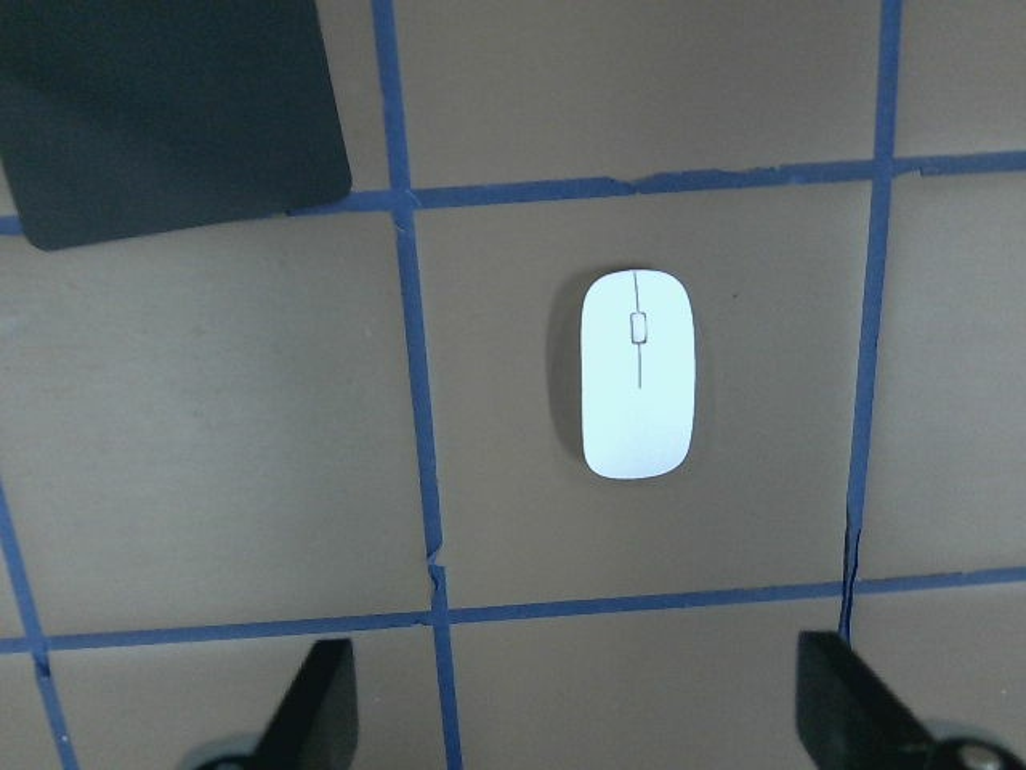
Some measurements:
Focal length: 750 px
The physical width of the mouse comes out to 5.6 cm.
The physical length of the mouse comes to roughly 10.4 cm.
